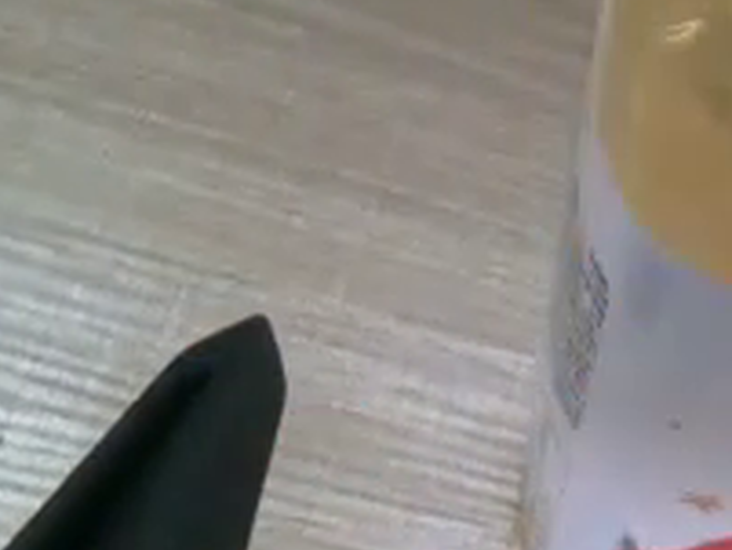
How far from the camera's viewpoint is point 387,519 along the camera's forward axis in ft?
0.649

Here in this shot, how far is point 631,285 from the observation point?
10.3cm

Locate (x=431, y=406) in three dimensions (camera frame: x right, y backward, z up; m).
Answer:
(0.012, -0.207, -0.023)

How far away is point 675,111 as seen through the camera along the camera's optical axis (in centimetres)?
8.9

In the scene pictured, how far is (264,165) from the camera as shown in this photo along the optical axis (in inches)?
9.17

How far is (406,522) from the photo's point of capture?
0.648 feet

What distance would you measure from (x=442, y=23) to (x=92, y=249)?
81 mm

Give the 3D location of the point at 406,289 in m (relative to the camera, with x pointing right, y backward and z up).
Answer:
(0.008, -0.219, -0.003)

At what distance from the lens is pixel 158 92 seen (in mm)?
242

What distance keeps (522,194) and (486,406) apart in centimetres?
4.4

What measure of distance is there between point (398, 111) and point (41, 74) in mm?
66

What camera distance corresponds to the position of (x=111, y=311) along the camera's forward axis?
0.720 ft

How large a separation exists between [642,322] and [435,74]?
5.68 inches

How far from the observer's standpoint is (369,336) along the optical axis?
0.703 ft

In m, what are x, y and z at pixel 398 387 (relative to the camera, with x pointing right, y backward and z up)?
(0.006, -0.209, -0.020)

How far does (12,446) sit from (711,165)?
150 millimetres

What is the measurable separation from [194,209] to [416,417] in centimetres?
5.7

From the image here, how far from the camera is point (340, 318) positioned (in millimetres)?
217
